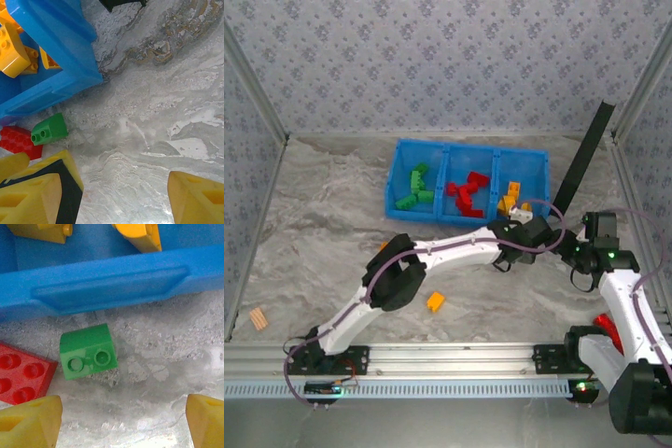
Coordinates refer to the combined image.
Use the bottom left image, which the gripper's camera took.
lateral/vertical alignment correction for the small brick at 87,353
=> Left 2.1cm, then up 1.7cm
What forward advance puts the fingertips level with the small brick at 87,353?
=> 2.3cm
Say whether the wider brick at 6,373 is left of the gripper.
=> Yes
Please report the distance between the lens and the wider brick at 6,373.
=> 11.3cm
